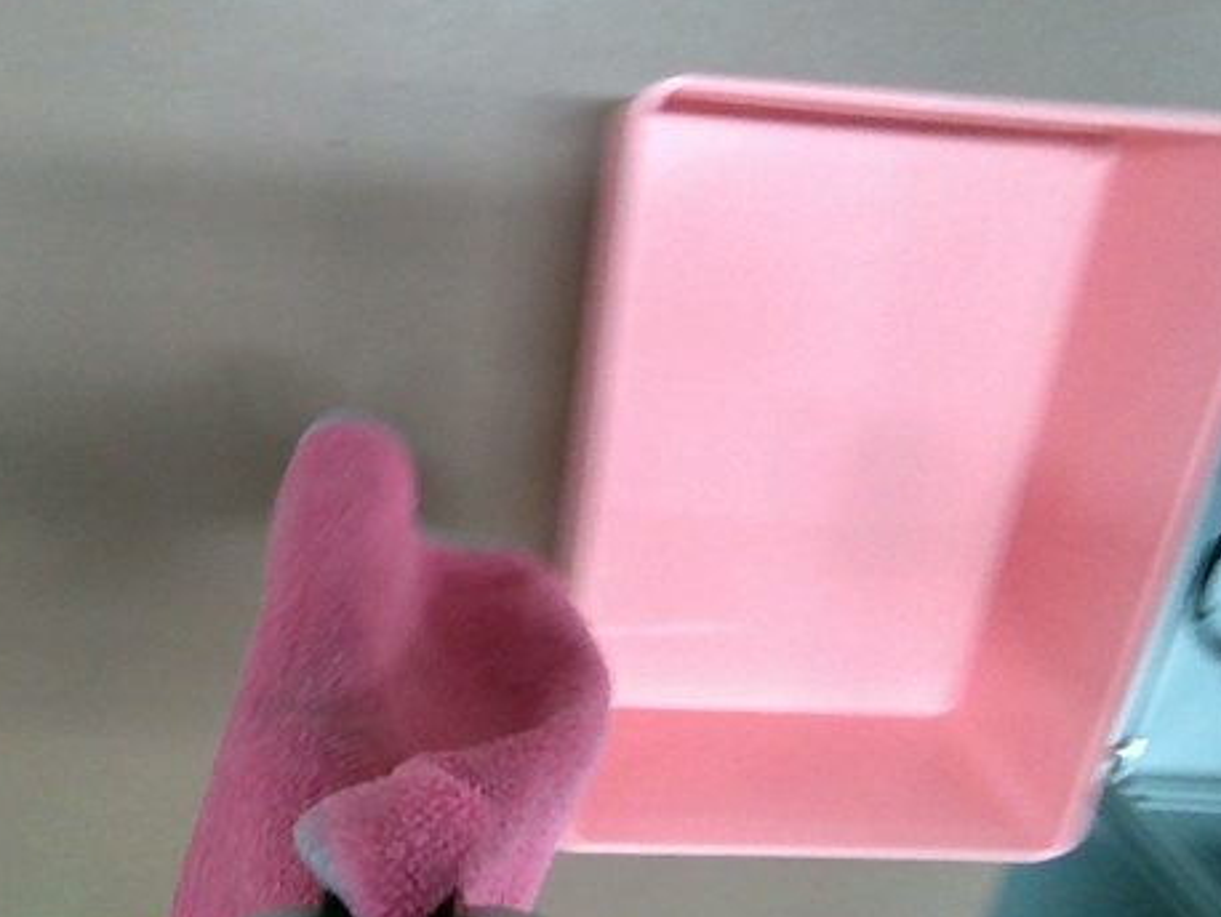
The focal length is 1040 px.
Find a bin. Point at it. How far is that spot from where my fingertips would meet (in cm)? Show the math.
Where the fingertips would meet: pixel (407, 857), depth ≈ 16.4 cm
Bin: pixel (857, 465), depth ≈ 49.6 cm
Forward = object depth − fingertip depth = 49.6 − 16.4 = 33.2 cm
Right of the fingertips ≈ 19.4 cm
Down from the fingertips ≈ -6.8 cm
Straight-line distance = √(forward² + right² + down²) = √(33.2² + 19.4² + (-6.8)²) = 39.0 cm
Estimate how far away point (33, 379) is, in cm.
46.4
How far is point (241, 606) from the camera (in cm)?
51.2
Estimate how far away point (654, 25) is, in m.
0.42
